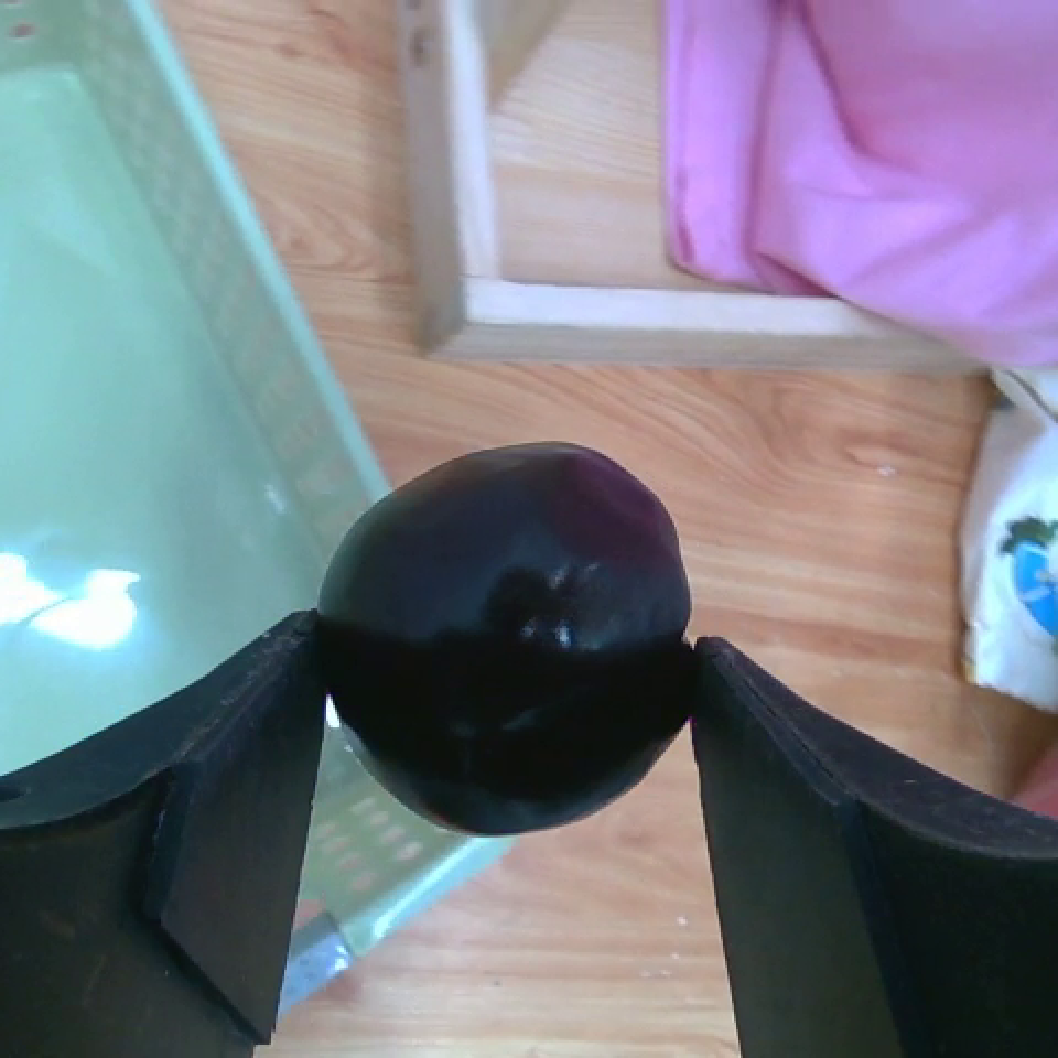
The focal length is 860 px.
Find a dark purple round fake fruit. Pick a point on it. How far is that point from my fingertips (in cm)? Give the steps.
Where the fingertips would meet: at (511, 644), depth ≈ 14.9 cm
Dark purple round fake fruit: at (505, 607), depth ≈ 11.7 cm
Forward = object depth − fingertip depth = 11.7 − 14.9 = -3.2 cm
Right of the fingertips ≈ -0.1 cm
Down from the fingertips ≈ -0.9 cm
Straight-line distance = √(forward² + right² + down²) = √((-3.2)² + (-0.1)² + (-0.9)²) = 3.3 cm
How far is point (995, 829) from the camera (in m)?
0.07
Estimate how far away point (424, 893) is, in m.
0.23
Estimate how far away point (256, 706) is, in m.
0.10
